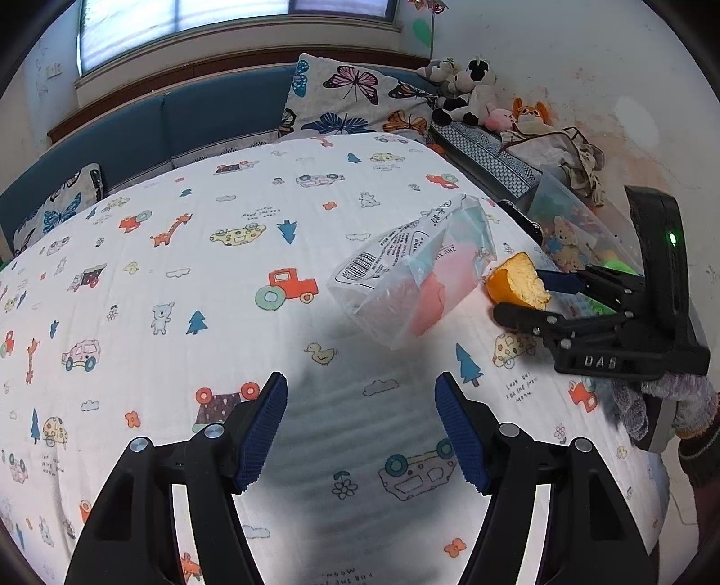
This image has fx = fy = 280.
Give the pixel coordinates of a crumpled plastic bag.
(414, 275)
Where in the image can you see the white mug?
This photo doesn't show any white mug.
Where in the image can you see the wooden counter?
I'd need a view that shows the wooden counter, and this one doesn't.
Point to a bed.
(189, 279)
